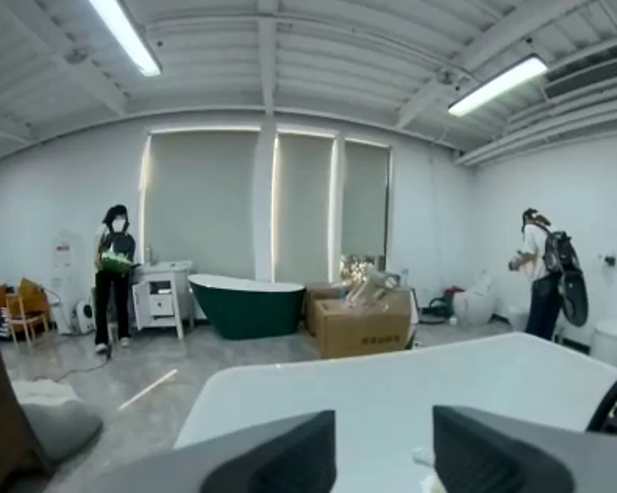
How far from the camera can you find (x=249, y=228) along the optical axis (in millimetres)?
3122

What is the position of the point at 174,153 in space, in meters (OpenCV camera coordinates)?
(-1.755, -1.217, 3.014)

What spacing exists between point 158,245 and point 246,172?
4.661 ft

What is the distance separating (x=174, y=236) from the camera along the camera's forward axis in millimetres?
3001

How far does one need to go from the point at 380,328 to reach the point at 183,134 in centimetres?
334.5

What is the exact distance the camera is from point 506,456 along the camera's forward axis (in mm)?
37

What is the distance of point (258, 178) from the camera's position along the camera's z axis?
315.0 centimetres

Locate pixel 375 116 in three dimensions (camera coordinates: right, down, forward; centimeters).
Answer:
(86.5, -191.2, 319.2)

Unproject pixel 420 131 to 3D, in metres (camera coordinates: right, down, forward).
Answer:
(1.574, -1.798, 3.191)

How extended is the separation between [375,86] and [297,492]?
357.9cm

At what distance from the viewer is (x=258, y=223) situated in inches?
123.45

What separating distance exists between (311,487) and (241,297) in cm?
239.2

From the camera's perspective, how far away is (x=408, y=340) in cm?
177.6

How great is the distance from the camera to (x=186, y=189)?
303.7 centimetres

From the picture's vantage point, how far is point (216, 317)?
2.319 metres

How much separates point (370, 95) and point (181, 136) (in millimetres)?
2499

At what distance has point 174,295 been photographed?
8.218 feet
